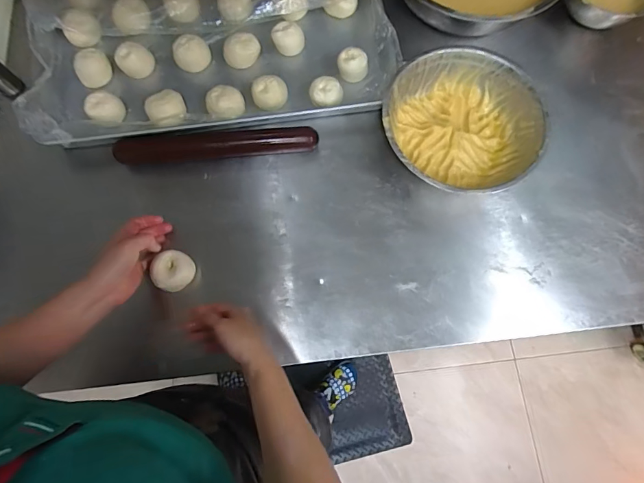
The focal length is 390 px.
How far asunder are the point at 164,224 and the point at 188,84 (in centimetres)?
28.8

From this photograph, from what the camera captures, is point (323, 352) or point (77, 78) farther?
point (77, 78)

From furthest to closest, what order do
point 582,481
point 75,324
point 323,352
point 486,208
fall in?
point 582,481 → point 486,208 → point 323,352 → point 75,324

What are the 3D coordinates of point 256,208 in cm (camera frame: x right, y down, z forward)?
(-10.7, -5.4, 63.2)

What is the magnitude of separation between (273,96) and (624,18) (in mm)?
625

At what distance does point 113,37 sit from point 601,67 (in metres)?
0.904

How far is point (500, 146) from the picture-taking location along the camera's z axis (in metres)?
0.651

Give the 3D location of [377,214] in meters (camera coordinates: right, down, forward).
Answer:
(0.090, -0.044, 0.631)

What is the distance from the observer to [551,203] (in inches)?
25.30

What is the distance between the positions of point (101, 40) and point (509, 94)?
2.390 ft

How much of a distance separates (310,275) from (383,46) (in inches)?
16.10

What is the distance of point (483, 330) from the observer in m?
0.583

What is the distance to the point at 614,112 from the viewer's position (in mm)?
696

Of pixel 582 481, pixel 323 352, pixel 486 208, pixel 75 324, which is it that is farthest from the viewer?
pixel 582 481

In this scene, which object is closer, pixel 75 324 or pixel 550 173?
pixel 75 324

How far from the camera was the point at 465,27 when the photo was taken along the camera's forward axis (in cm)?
67.7

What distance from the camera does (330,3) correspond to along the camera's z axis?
70.1cm

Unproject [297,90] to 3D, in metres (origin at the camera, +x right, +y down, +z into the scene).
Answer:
(-0.044, -0.280, 0.722)

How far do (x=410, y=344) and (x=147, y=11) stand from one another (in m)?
0.760

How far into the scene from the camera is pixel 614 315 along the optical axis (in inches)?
23.39

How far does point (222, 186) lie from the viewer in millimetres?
640

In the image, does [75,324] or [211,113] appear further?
[211,113]

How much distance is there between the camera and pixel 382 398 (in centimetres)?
135.4
